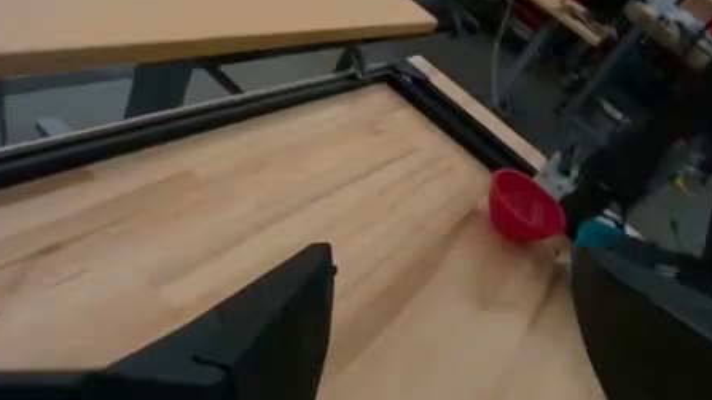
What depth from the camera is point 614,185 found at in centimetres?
67.1

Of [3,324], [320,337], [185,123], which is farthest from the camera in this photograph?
[185,123]

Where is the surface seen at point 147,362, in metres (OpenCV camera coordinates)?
(-0.024, 0.019, 0.063)

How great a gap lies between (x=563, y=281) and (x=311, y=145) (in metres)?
0.371

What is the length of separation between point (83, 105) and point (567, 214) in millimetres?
627

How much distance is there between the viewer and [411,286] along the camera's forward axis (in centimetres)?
53.3

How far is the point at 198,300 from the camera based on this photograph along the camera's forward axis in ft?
1.382

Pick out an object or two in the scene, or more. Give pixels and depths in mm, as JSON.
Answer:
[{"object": "pink bowl", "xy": [526, 203], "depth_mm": 694}]

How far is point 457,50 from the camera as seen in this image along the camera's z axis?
3.775 meters

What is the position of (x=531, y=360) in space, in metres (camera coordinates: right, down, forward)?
(0.185, 0.170, 0.532)

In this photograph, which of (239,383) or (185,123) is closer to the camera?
(239,383)

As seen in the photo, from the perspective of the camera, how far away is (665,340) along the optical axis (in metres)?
0.071

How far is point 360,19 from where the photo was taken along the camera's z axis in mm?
875

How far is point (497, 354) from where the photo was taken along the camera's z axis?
517mm

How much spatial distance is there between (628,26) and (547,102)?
50.32 inches

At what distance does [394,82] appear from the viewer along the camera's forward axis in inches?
32.78

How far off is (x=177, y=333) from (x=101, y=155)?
45.4 centimetres

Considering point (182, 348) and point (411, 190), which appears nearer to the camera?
point (182, 348)
